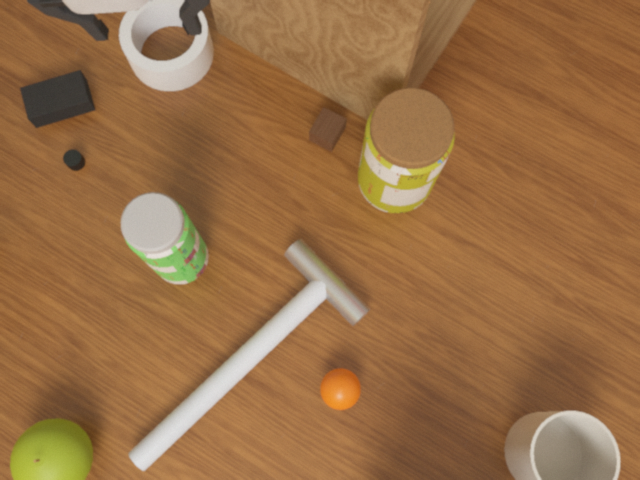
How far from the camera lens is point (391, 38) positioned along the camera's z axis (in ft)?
2.112

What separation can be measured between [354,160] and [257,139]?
11.8 cm

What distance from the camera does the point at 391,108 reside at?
2.191 ft

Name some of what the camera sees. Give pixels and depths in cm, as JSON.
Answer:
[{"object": "cap", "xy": [74, 160], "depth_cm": 79.8}]

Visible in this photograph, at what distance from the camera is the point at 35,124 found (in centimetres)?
81.5

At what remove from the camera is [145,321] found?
30.22 inches

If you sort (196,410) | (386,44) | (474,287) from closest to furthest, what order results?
(386,44) → (196,410) → (474,287)

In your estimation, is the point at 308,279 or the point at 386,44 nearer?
the point at 386,44

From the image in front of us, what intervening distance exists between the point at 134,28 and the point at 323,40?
0.806ft

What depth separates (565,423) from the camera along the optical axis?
2.426 feet

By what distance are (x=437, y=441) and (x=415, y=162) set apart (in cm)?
30.3

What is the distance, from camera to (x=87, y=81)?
838 millimetres

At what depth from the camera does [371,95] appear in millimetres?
768

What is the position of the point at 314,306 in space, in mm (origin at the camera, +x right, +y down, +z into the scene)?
(-6, 73, 754)

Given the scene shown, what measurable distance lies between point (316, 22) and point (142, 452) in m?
0.473

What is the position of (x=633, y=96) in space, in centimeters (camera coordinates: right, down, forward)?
(38.3, -17.5, 84.2)

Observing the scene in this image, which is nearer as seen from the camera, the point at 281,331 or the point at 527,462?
the point at 527,462

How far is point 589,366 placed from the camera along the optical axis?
2.490 ft
